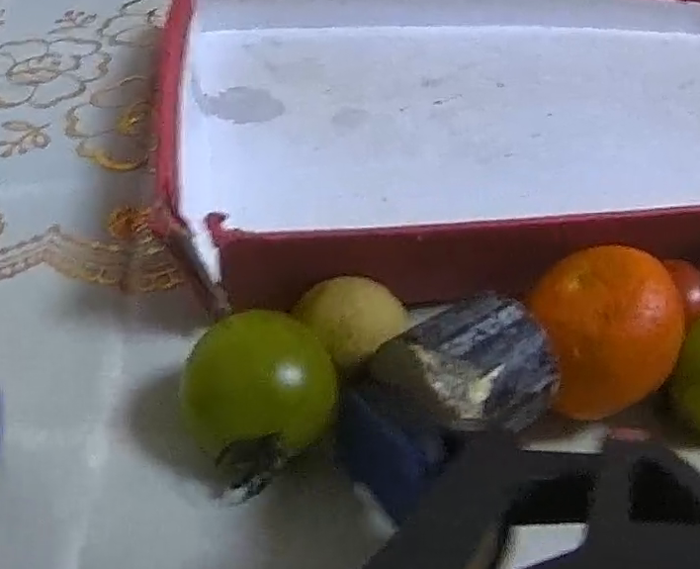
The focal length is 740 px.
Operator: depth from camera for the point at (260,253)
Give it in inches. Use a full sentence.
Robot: In this image, the depth of the point at (260,253) is roughly 6.7 inches.
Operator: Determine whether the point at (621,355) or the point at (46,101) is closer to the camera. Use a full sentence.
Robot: In the comparison between the point at (621,355) and the point at (46,101), the closer to the camera is the point at (621,355).
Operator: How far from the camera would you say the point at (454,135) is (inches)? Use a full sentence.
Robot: Seen from the camera, the point at (454,135) lies at a depth of 10.7 inches.
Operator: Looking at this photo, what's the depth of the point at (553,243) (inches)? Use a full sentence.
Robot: The point at (553,243) lies at roughly 7.4 inches from the camera.
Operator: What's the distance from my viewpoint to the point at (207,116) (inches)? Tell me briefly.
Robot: The depth of the point at (207,116) is 10.4 inches.
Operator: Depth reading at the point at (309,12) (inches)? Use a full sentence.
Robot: The distance from the camera to the point at (309,12) is 12.7 inches.
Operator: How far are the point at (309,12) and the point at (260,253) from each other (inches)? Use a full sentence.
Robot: The straight-line distance between the point at (309,12) and the point at (260,253) is 7.5 inches.
